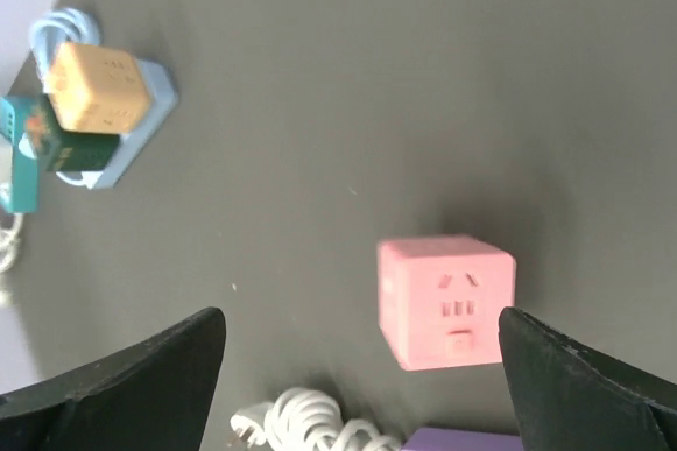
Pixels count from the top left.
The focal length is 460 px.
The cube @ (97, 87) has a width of 3.4 inches.
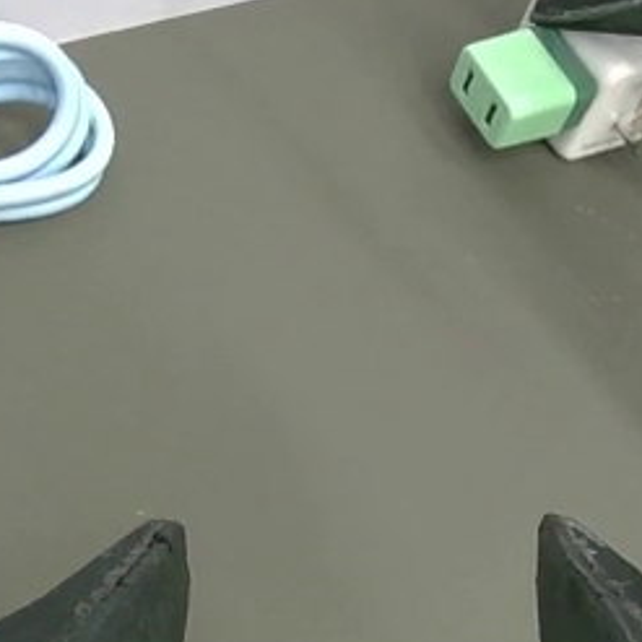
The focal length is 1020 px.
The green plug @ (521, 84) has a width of 1.9 inches.
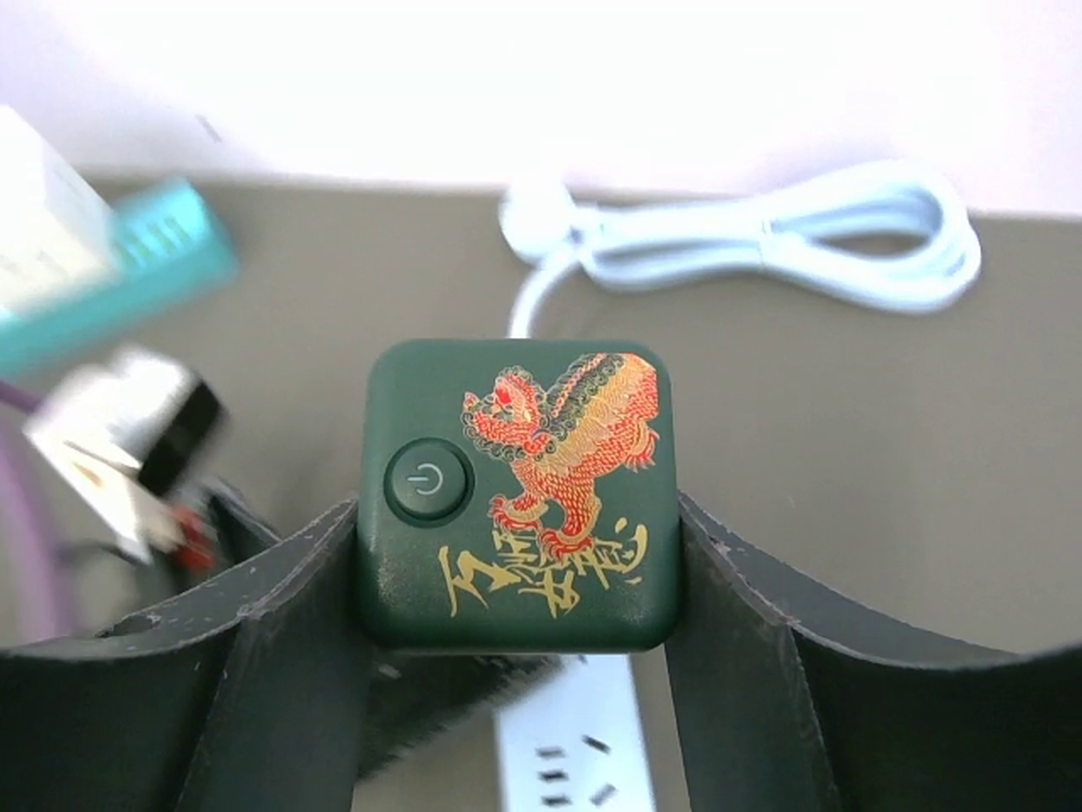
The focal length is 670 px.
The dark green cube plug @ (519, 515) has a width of 2.1 inches.
